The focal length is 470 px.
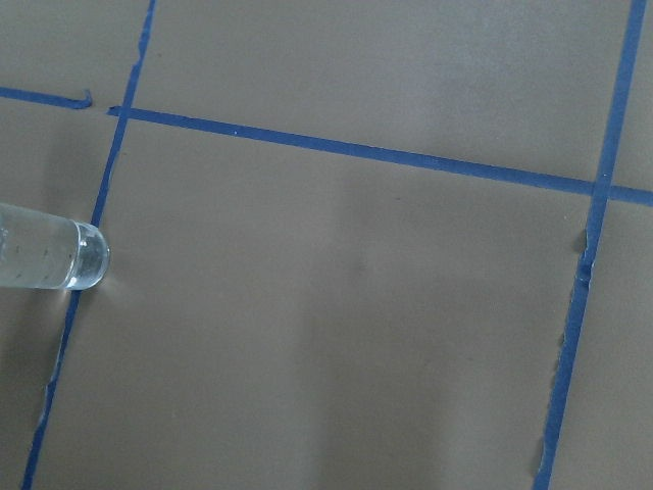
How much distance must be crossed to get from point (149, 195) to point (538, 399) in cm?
35.2

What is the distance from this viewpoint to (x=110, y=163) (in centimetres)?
43.0

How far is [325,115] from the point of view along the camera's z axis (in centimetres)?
38.8

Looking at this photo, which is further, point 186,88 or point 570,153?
point 186,88

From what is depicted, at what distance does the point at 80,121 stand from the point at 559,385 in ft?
1.516

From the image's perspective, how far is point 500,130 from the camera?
355mm

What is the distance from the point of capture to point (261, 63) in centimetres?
40.6

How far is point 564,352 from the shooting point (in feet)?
1.084

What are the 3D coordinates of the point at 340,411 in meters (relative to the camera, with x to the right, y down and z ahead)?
(0.010, 0.129, 0.361)

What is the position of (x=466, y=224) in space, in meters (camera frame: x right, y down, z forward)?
(0.104, -0.015, 0.354)

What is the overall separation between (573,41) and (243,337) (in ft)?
1.117

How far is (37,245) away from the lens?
0.346 metres

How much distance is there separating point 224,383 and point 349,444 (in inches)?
4.34

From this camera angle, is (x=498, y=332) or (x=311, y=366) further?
(x=311, y=366)

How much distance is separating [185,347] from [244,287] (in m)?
0.072

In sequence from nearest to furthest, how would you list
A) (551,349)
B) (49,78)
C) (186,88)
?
(551,349)
(186,88)
(49,78)

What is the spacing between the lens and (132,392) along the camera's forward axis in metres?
0.401

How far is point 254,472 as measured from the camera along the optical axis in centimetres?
37.0

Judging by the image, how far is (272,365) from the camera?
0.376m

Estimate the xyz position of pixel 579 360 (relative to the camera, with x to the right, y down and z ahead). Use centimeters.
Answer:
(17.5, 8.2, 32.8)

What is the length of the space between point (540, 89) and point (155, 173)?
32.2cm

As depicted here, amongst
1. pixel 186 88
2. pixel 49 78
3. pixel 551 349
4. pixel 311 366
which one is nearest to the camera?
pixel 551 349
